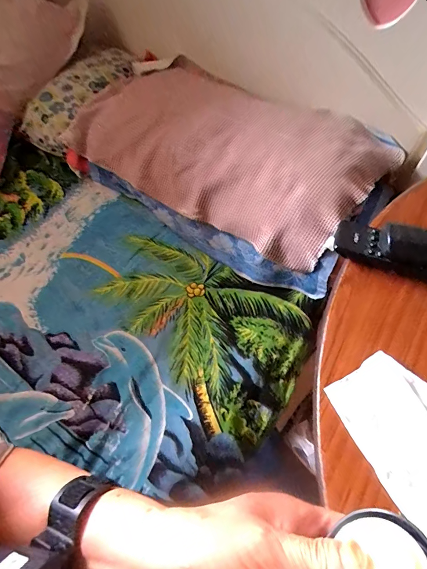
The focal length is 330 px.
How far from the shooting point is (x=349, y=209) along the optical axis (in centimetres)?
60.8

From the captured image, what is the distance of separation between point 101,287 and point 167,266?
0.148m

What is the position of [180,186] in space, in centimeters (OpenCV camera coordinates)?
(-7.1, -21.0, 70.8)

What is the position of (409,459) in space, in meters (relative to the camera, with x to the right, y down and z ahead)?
(0.173, 0.155, 0.292)

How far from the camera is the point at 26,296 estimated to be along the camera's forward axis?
69.3cm

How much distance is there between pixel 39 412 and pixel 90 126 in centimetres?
58.7

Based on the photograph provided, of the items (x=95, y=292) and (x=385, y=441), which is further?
(x=95, y=292)

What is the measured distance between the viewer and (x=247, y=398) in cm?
59.1

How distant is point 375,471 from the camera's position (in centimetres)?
29.0

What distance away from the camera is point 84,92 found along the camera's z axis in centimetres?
72.3

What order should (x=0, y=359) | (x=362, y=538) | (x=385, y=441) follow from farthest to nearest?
(x=0, y=359)
(x=385, y=441)
(x=362, y=538)

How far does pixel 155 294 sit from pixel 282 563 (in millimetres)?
561

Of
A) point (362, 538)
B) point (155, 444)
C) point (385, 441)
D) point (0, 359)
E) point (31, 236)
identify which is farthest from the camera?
point (31, 236)

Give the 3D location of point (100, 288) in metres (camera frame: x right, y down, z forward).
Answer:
(-0.244, 0.009, 0.711)

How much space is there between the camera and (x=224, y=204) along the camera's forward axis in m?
0.668

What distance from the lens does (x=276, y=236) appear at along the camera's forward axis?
61.5 cm

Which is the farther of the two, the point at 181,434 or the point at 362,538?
the point at 181,434

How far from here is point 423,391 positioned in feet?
1.022

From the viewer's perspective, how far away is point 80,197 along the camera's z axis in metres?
0.790

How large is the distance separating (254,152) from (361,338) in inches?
18.01

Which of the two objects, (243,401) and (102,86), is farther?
(102,86)

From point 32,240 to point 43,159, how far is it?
21.1 centimetres

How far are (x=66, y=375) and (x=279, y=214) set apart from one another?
0.503m
